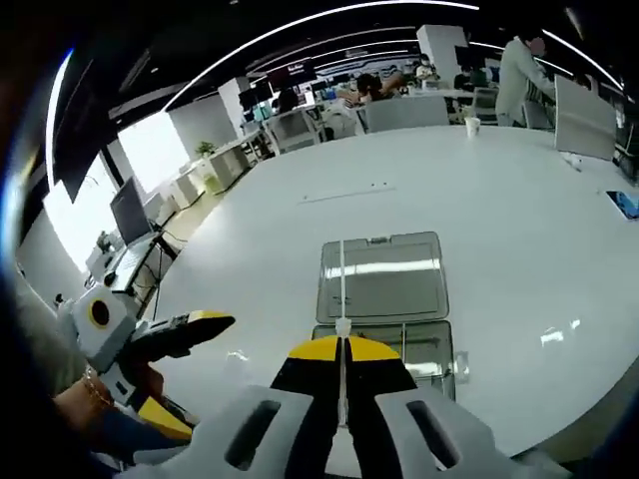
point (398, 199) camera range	0.474 m
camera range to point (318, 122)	2.356 m
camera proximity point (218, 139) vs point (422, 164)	point (422, 164)
